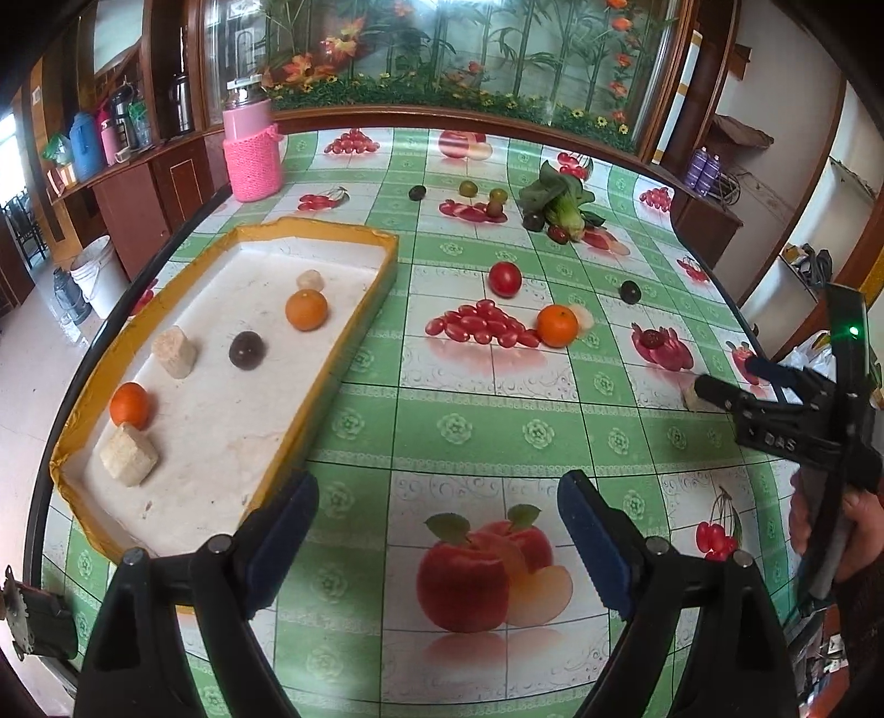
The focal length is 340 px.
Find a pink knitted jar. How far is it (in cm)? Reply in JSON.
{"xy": [252, 160], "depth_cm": 32.3}
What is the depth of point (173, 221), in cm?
98.7
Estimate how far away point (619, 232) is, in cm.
43.6
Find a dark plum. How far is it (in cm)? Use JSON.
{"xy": [630, 291], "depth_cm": 31.5}
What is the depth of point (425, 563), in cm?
16.4
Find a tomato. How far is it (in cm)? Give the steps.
Location: (504, 278)
Edges: (487, 280), (522, 280)
Apparent size = 522 - 487 = 35 px
True size ≈ 3.1 cm
Depth = focal length × true size / apparent size = 340 × 3.1 / 35 = 30.1 cm
